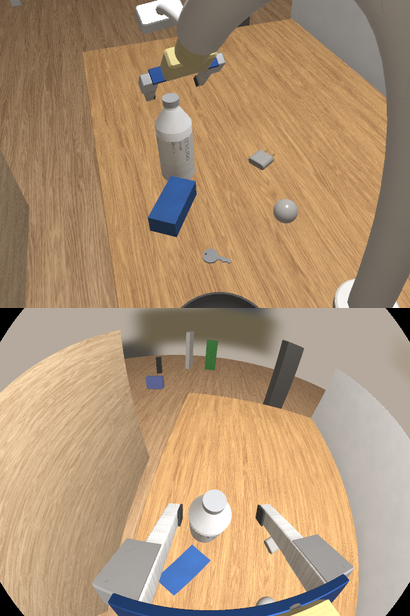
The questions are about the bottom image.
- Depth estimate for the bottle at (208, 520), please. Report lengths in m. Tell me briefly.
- The distance from the camera to the bottle at (208, 520) is 0.19 m.
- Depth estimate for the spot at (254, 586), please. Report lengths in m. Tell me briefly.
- The distance from the camera to the spot at (254, 586) is 0.24 m.
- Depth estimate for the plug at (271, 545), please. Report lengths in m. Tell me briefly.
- The distance from the camera to the plug at (271, 545) is 0.28 m.
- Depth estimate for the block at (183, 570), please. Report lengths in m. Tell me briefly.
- The distance from the camera to the block at (183, 570) is 0.23 m.
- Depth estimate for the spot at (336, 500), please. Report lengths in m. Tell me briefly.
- The distance from the camera to the spot at (336, 500) is 0.37 m.
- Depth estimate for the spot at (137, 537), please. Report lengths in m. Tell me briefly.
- The distance from the camera to the spot at (137, 537) is 0.29 m.
